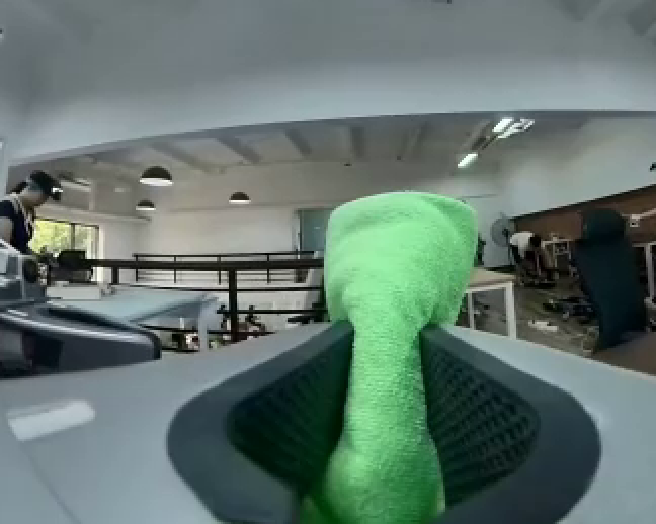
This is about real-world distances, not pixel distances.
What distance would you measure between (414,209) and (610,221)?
164.4cm

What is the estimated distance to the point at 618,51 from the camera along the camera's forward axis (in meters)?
1.762

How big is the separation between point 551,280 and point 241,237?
18.269 ft

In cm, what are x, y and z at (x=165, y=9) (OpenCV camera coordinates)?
(-192.8, -252.9, 247.5)

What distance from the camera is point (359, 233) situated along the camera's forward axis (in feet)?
0.396

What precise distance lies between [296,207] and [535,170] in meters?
4.682

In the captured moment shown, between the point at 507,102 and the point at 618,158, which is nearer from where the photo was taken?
the point at 507,102

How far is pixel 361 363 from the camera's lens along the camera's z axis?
0.345ft

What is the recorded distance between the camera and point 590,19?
1.758 metres

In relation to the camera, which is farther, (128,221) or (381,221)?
(128,221)

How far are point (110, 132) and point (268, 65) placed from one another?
1.780 meters

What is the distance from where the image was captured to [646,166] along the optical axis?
2.508 m

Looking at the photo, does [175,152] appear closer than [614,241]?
No

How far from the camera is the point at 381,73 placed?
221.6 cm

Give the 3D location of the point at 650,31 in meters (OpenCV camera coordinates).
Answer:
(3.471, -2.281, 1.516)

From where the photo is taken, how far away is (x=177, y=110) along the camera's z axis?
100.17 inches

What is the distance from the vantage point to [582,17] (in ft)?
5.772

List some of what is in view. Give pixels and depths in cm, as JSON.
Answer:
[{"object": "bright green cloth", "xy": [389, 268], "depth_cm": 11.0}]
